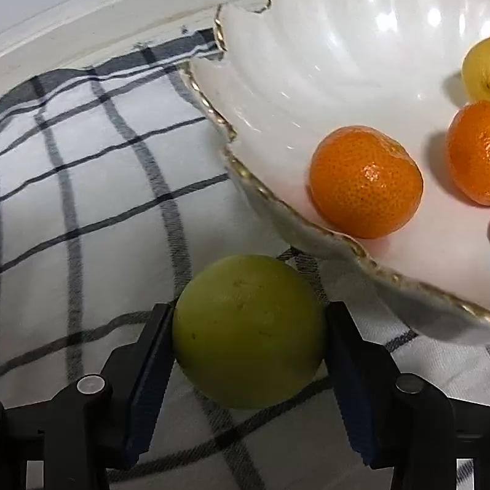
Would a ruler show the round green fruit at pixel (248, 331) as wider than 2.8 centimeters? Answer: yes
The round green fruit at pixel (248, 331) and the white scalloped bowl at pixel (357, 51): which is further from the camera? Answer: the white scalloped bowl
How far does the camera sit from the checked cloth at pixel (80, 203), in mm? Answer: 203 millimeters
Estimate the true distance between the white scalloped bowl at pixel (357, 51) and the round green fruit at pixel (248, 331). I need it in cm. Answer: 21.1 centimeters
